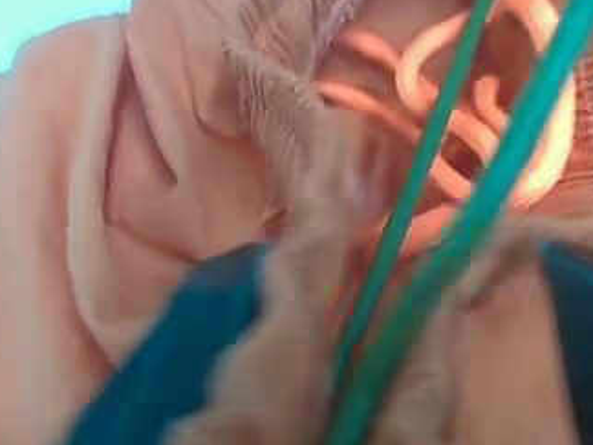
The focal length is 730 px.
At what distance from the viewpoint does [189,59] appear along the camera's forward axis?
0.435 feet

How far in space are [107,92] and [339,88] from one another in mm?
41

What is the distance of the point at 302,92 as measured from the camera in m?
0.11

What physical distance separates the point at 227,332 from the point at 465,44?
80 millimetres

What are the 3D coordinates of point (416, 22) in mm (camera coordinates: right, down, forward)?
(24, -39, 138)

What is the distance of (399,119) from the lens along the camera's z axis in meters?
0.13

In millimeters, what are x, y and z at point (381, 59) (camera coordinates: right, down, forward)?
(16, -30, 132)

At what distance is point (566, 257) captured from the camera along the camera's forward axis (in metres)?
0.09

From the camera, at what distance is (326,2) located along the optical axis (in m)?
0.13

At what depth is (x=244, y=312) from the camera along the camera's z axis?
0.244ft

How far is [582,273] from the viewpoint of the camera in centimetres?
8.3

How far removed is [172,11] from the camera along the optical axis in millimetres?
137

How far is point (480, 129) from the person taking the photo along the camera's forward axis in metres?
0.12

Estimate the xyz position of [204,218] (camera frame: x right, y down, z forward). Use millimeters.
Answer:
(-15, -1, 121)
